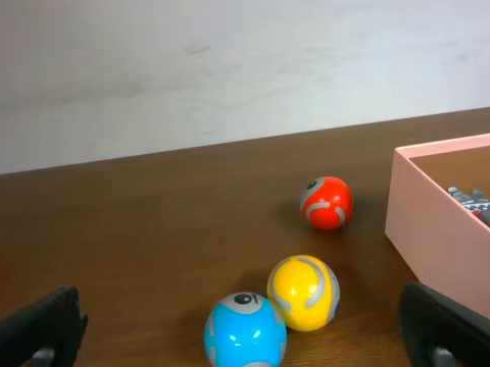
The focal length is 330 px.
1. For my lab report, what is the width of the red ball at <328, 202> (centimeters)? Digits only.
5.5
2. which is nearer, the yellow ball at <302, 281> or the red ball at <328, 202>
yellow ball
